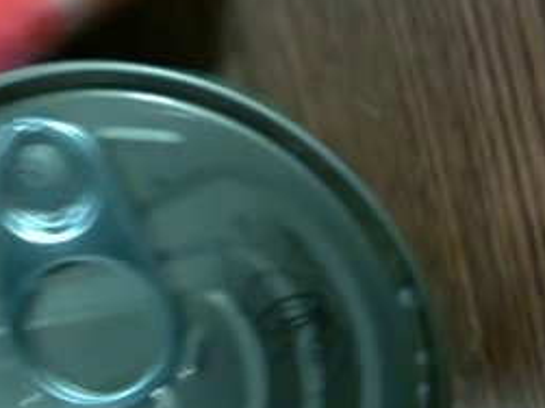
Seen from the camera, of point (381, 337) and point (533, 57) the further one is point (533, 57).
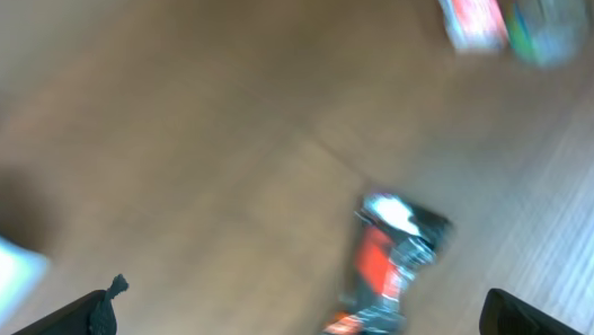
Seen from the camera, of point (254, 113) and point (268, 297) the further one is point (254, 113).
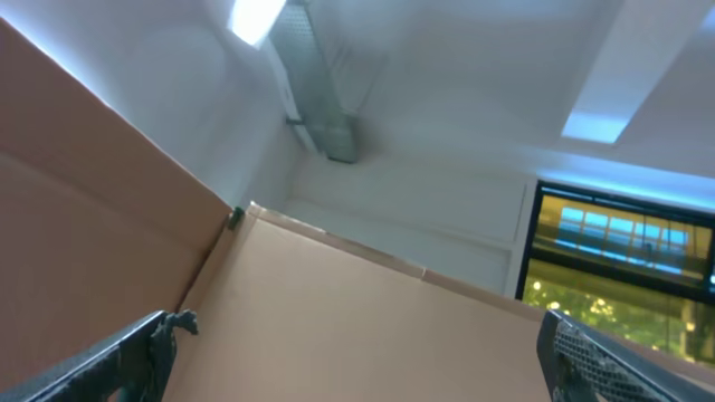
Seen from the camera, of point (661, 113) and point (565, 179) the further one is point (565, 179).
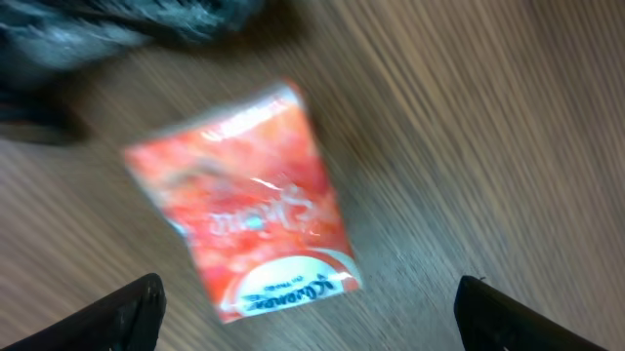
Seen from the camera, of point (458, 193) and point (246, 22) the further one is point (458, 193).
